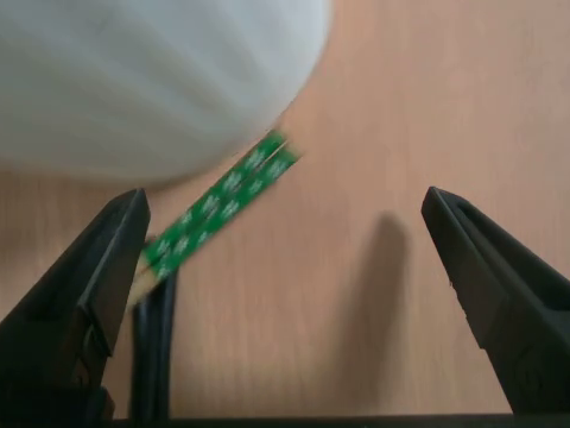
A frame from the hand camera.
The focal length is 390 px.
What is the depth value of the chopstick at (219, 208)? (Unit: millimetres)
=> Roughly 152 millimetres from the viewpoint.
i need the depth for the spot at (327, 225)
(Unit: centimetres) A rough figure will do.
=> Somewhere near 15 centimetres.
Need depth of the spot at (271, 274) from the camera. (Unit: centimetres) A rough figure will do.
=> Estimated at 15 centimetres.
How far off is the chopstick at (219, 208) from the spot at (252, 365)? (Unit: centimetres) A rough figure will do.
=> The distance is about 6 centimetres.
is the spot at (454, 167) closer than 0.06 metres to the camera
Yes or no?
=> No.
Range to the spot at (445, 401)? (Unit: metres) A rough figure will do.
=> It's 0.15 metres away.
